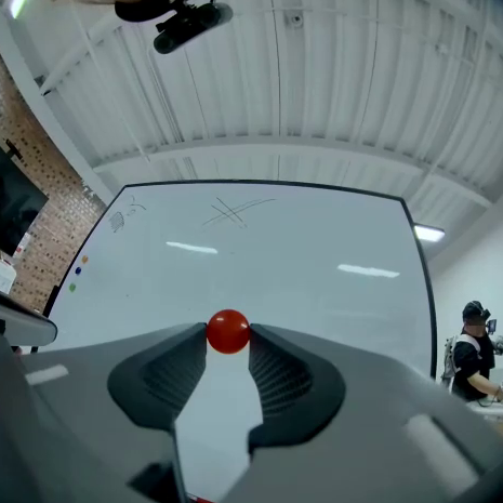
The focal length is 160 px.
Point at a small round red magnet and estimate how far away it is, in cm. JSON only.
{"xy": [228, 331], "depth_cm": 8.9}
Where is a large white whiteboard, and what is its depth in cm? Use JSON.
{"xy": [298, 256], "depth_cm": 38.0}
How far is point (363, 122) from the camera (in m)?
1.085
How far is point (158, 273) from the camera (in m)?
0.424
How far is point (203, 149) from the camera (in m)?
1.608
